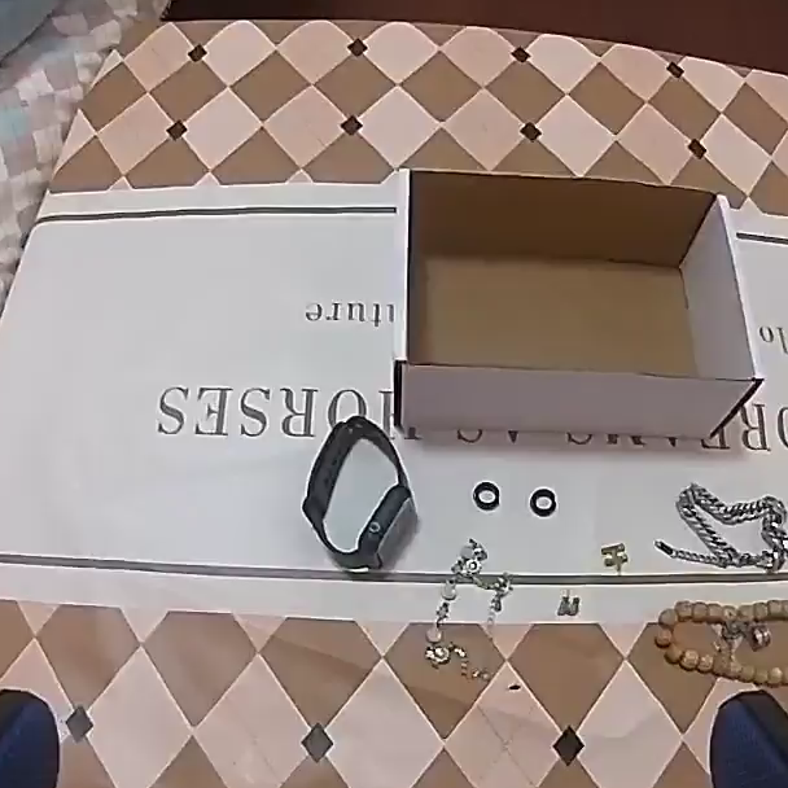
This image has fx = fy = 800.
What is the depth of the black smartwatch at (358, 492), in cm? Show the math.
True span ≈ 6.5 cm
Opposite edges: (325, 548), (391, 440)
Span in the image = √((391 - 325)² + (548 - 440)²) = 127 px
Depth = focal length · true span / span in the image = 800 · 6.5 / 127 = 40.9 cm
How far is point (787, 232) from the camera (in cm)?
47.0
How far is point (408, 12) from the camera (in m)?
1.173
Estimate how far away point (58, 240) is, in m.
0.469
